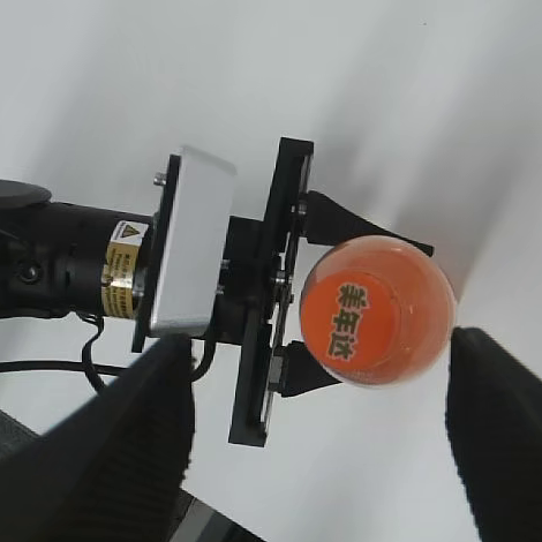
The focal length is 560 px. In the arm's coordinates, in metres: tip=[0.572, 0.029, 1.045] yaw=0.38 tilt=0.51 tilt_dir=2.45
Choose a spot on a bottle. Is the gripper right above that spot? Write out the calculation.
Bottle: at (376, 299)
Spot straight below the gripper: (359, 346)
Gap right in the image ≈ 0.005 m
Gap up in the image ≈ 0.013 m
Image right, in the arm's axes = (cos(yaw), sin(yaw)) = (cos(0.38), sin(0.38)) = (0.929, 0.371)
Image up, in the arm's axes = (-sin(yaw), cos(yaw)) = (-0.371, 0.929)
Move = gap right × image right + gap up × image up = 0.005 × (0.929, 0.371) + 0.013 × (-0.371, 0.929) = (0.000, 0.014) m
Target = tip + move = (0.572, 0.029) + (0.000, 0.014) = (0.572, 0.043) m
Distance to move = √(0.000² + 0.014²) = 0.014 m
Lined up (within 0.02 m)? 0.014 < 0.02, so yes
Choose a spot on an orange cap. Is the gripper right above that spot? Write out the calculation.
Orange cap: at (351, 311)
Spot straight below the gripper: (359, 346)
Gap right in the image ≈ -0.003 m
Gap up in the image ≈ 0.010 m
Image right, in the arm's axes = (cos(yaw), sin(yaw)) = (cos(0.38), sin(0.38)) = (0.929, 0.371)
Image up, in the arm's axes = (-sin(yaw), cos(yaw)) = (-0.371, 0.929)
Move = gap right × image right + gap up × image up = -0.003 × (0.929, 0.371) + 0.010 × (-0.371, 0.929) = (-0.006, 0.008) m
Target = tip + move = (0.572, 0.029) + (-0.006, 0.008) = (0.566, 0.037) m
Distance to move = √((-0.006)² + 0.008²) = 0.010 m
Lined up (within 0.02 m)? 0.010 < 0.02, so yes
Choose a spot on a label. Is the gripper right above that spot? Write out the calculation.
Label: at (122, 250)
Spot straight below the gripper: (359, 346)
Gap right in the image ≈ -0.132 m
Gap up in the image ≈ 0.031 m
Image right, in the arm's axes = (cos(yaw), sin(yaw)) = (cos(0.38), sin(0.38)) = (0.929, 0.371)
Image up, in the arm's axes = (-sin(yaw), cos(yaw)) = (-0.371, 0.929)
Move = gap right × image right + gap up × image up = -0.132 × (0.929, 0.371) + 0.031 × (-0.371, 0.929) = (-0.134, -0.020) m
Target = tip + move = (0.572, 0.029) + (-0.134, -0.020) = (0.438, 0.009) m
Distance to move = √((-0.134)² + (-0.020)²) = 0.135 m
Lined up (within 0.02 m)? 0.135 ≥ 0.02, so no
